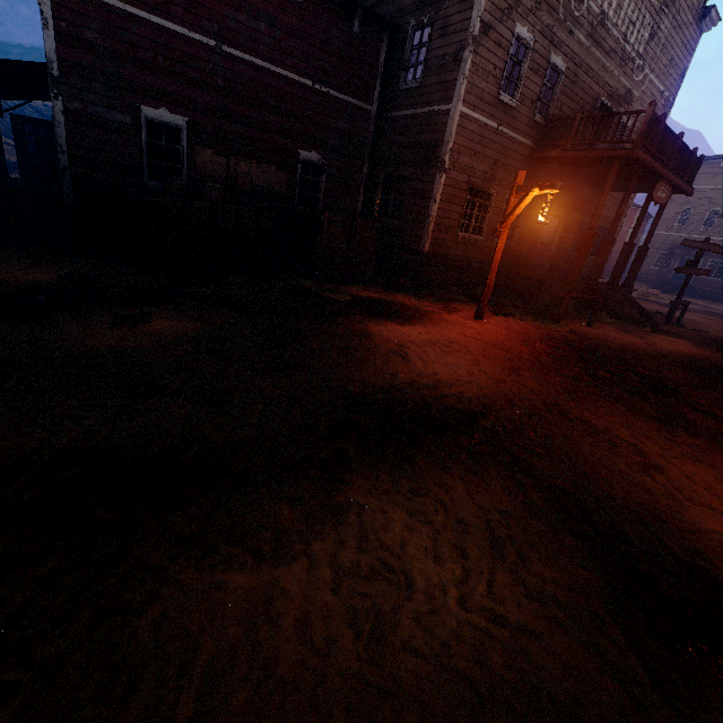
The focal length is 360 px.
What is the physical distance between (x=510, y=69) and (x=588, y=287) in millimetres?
11302

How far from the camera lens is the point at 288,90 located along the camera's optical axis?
386 inches

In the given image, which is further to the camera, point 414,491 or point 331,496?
point 414,491

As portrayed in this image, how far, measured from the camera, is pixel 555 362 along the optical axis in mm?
6855

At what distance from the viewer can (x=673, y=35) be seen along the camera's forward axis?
14.5 m

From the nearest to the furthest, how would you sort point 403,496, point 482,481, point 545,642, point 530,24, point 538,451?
point 545,642 < point 403,496 < point 482,481 < point 538,451 < point 530,24

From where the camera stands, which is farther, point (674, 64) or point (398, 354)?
point (674, 64)

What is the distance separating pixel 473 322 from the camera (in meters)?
8.77

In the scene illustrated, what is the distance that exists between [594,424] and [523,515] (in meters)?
2.50

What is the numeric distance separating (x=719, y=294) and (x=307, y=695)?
43.0 meters

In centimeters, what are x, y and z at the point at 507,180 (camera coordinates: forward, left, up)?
(1205, -488, 605)

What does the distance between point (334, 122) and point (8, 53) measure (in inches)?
3613

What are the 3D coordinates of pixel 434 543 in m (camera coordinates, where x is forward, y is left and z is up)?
(2.44, -0.49, -1.23)

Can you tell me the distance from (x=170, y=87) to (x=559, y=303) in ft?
40.7

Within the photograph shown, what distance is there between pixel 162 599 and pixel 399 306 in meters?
7.90

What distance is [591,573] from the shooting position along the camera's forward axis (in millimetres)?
2420

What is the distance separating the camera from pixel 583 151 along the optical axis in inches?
430

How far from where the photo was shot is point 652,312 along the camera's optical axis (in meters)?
16.1

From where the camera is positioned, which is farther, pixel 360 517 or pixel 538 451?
pixel 538 451

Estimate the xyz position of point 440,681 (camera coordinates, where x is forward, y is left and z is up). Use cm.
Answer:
(170, -37, -151)

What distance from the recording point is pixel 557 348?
7867 millimetres

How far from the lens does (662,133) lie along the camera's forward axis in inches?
420

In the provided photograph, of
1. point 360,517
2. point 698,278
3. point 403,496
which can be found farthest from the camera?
point 698,278
